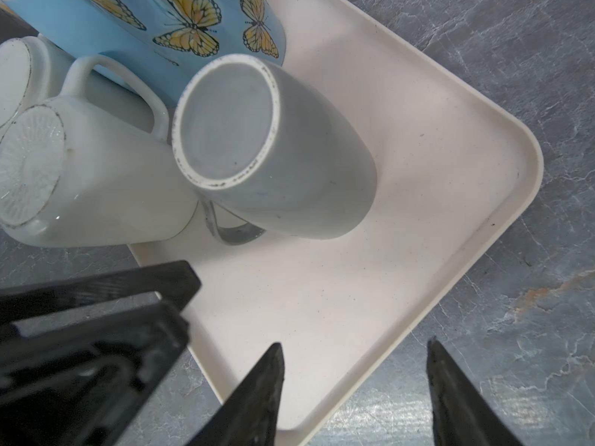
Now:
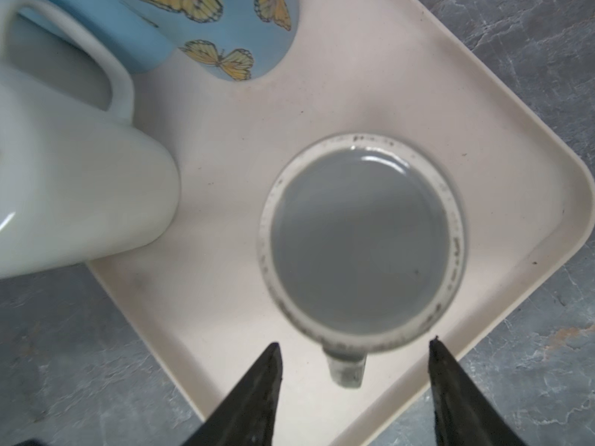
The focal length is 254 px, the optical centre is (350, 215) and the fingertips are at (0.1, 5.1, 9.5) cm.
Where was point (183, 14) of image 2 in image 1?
[191, 52]
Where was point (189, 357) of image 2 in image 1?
[210, 340]
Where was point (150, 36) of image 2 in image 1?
[173, 72]
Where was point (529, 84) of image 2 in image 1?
[477, 68]
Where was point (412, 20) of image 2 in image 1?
[371, 34]
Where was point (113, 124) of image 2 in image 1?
[150, 140]
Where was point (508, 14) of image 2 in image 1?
[453, 15]
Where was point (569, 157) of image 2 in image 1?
[514, 124]
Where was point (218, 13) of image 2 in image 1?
[216, 48]
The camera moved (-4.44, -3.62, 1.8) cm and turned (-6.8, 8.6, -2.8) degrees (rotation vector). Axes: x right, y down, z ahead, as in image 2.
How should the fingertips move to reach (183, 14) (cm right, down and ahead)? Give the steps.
In image 1: (191, 52)
Lens distortion: small
With the camera's turn undone = (191, 52) rotated by (6.8, -8.6, 2.8) degrees = (123, -30)
Disparity in x = 123 - 183 = -60 px
Pixels from centre = 123 - 350 = -227 px
Depth = (focal length × move right - pixels from centre × move ahead) / disparity = (254 × (-4.44) - (-227) × 1.8) / (-60) = (-1127.76 - (-408.6)) / (-60) = -719.16 / (-60) = 12.0 cm
Right of the camera ≈ -8.0 cm
Down from the camera ≈ -8.9 cm
Offset = (right, down, depth) - fingertips = (-8.0, -8.9, 12.0) - (0.1, 5.1, 9.5) = (-8.1, -14.0, 2.5) cm
Between the fingers? no
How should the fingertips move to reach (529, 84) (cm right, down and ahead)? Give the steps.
In image 1: (477, 68)
Lens distortion: small
With the camera's turn undone = (477, 68) rotated by (6.8, -8.6, 2.8) degrees = (448, 42)
Disparity in x = 448 - 529 = -81 px
Pixels from centre = 448 - 350 = 98 px
Depth = (focal length × move right - pixels from centre × move ahead) / disparity = (254 × (-4.44) - 98 × 1.8) / (-81) = (-1127.76 - 176.4) / (-81) = -1304.16 / (-81) = 16.1 cm
Right of the camera ≈ 11.3 cm
Down from the camera ≈ -7.8 cm
Offset = (right, down, depth) - fingertips = (11.3, -7.8, 16.1) - (0.1, 5.1, 9.5) = (11.2, -12.9, 6.6) cm
Between the fingers? no
